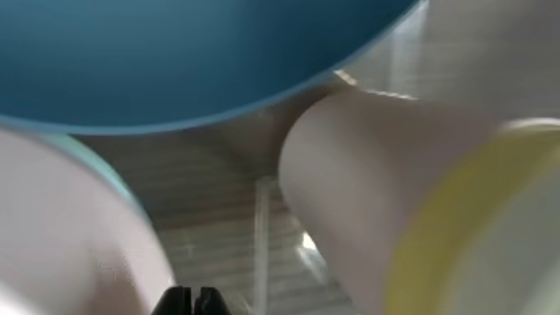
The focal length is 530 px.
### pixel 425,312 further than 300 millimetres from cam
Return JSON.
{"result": false}

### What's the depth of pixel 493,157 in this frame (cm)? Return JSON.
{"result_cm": 12.8}

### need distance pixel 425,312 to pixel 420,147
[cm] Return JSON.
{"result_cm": 4.2}

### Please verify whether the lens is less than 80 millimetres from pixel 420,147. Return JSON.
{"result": false}

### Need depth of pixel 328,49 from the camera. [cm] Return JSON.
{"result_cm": 14.5}

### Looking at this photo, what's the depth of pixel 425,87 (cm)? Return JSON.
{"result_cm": 23.6}

